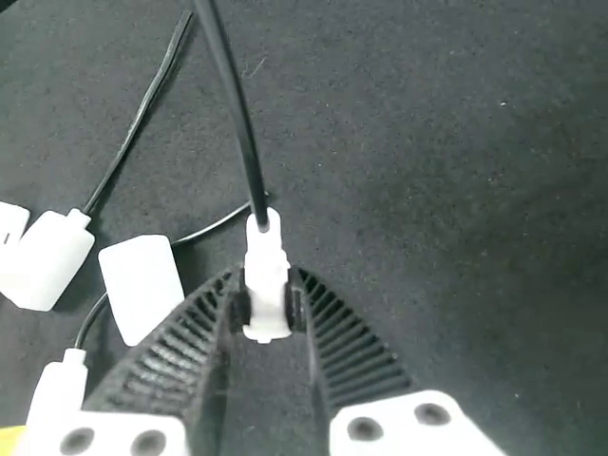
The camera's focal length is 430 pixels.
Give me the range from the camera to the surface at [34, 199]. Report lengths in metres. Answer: 0.263
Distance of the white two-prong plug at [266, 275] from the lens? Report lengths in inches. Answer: 4.9
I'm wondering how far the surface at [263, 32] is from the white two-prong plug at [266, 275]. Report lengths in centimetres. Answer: 16.0
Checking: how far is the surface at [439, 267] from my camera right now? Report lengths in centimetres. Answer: 18.0
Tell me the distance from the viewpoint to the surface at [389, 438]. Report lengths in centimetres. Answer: 7.4
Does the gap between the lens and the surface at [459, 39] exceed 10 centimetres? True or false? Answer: True.
